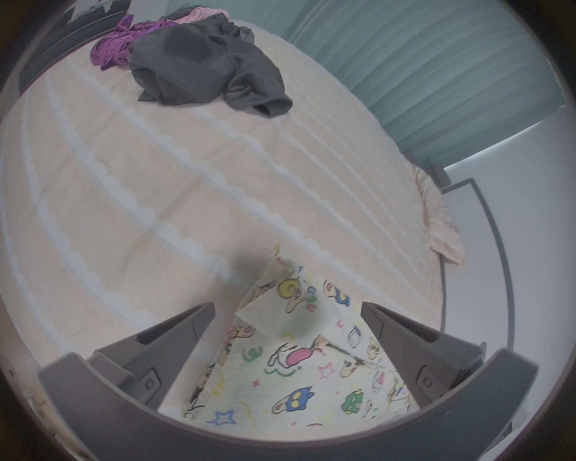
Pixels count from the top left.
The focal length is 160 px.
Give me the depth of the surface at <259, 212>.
177 millimetres
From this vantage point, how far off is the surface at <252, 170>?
188 millimetres
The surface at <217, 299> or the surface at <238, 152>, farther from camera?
the surface at <238, 152>
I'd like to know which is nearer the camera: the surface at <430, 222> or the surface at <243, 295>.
the surface at <243, 295>
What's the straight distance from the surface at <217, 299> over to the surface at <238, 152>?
174 millimetres
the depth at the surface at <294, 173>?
226 millimetres
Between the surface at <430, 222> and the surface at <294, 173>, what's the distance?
854 millimetres
